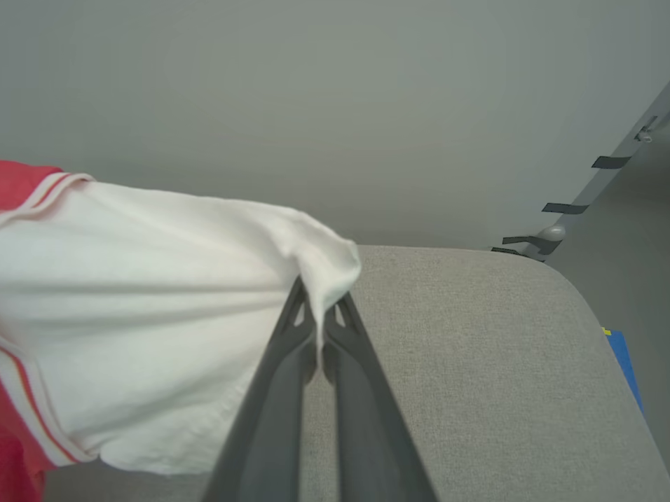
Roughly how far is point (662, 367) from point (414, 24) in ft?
2.707

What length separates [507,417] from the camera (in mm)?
304

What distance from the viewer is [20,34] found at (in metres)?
0.351

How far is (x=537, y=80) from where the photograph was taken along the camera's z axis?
0.423m

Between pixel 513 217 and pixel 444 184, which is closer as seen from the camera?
pixel 444 184

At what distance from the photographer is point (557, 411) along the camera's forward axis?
316mm

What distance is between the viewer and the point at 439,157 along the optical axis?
0.512 metres

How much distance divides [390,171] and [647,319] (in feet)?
2.337

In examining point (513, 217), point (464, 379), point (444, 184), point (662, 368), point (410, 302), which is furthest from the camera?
point (662, 368)

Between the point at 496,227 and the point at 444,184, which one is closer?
the point at 444,184

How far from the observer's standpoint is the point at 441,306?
14.48 inches

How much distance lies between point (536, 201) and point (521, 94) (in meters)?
0.213

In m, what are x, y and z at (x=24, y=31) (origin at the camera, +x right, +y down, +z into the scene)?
(-0.355, -0.254, 0.349)

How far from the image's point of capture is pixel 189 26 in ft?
1.192

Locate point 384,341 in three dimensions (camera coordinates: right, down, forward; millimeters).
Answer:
(46, 86, 330)

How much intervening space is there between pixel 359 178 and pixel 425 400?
344 mm

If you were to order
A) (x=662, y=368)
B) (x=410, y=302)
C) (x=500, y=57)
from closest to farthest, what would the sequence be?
(x=410, y=302), (x=500, y=57), (x=662, y=368)

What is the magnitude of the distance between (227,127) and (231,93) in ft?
0.168

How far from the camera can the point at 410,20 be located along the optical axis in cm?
36.9

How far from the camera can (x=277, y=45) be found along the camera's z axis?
384 millimetres

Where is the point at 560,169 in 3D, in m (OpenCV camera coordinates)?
(0.338, -0.123, 0.537)

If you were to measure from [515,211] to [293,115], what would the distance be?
40.5cm
